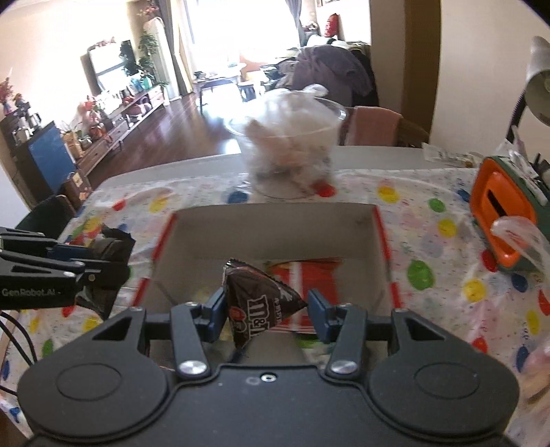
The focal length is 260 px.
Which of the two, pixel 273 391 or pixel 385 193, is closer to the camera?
pixel 273 391

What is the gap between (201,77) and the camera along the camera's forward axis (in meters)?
3.041

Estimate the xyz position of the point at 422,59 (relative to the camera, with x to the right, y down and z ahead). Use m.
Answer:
(1.257, -1.438, 1.458)

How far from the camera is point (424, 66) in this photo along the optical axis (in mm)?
1501

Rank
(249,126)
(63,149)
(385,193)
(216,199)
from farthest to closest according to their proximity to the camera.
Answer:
(63,149)
(216,199)
(385,193)
(249,126)

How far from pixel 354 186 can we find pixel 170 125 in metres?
3.468

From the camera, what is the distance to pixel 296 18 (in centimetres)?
315.0

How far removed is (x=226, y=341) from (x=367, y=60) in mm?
2085

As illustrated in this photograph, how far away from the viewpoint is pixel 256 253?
15.48 inches

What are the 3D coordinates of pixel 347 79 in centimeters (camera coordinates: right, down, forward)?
(54.6, -109.8, 152.2)

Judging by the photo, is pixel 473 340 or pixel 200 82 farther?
pixel 200 82

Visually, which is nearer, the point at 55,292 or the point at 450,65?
the point at 55,292

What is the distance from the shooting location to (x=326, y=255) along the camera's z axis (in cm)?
37.8

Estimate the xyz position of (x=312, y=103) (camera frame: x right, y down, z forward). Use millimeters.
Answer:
(77, -233, 411)

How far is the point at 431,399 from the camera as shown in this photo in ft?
0.128

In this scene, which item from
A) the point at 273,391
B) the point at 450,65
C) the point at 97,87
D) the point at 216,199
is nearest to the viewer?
the point at 273,391

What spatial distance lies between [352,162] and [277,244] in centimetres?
32.3

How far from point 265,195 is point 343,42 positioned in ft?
6.633

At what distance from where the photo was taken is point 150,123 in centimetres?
345.6

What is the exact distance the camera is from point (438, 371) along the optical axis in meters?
0.047

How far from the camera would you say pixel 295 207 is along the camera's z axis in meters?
0.329

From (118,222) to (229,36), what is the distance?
176.60 inches

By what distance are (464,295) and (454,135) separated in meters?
0.869
